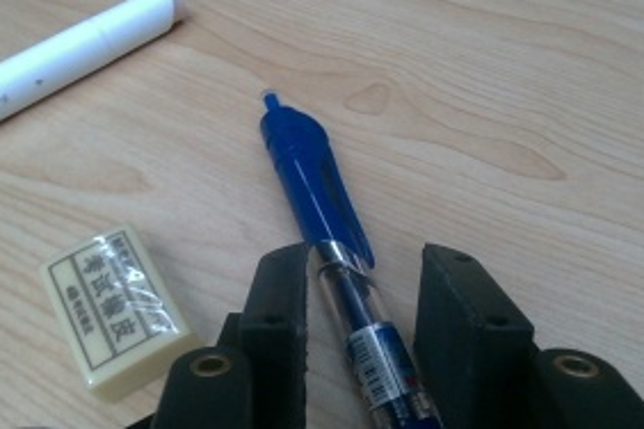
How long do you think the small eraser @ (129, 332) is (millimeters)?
33 millimeters.

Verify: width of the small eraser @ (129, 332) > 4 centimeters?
No.

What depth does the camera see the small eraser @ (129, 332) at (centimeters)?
9.9 centimeters.

